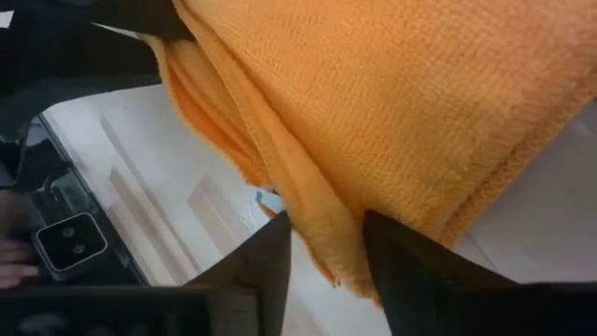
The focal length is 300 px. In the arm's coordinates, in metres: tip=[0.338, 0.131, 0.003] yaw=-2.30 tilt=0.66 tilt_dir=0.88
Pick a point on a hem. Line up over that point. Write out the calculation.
Hem: at (322, 237)
Going straight down, the gripper lands at: (328, 221)
Gap right in the picture ~ 0.003 m
Gap up in the picture ~ -0.002 m
Picture right, in the arm's axes = (cos(yaw), sin(yaw)) = (cos(-2.30), sin(-2.30)) = (-0.666, -0.746)
Picture up, in the arm's axes = (-sin(yaw), cos(yaw)) = (0.746, -0.666)
Move = gap right * picture right + gap up * picture up = 0.003 * (-0.666, -0.746) + (-0.002) * (0.746, -0.666) = (-0.003, -0.001) m
Target = tip + move = (0.338, 0.131) + (-0.003, -0.001) = (0.335, 0.130) m
Length of the move = sqrt((-0.003)**2 + (-0.001)**2) = 0.003 m
Lined up to begin with (within 0.02 m)? 0.003 < 0.02, so yes
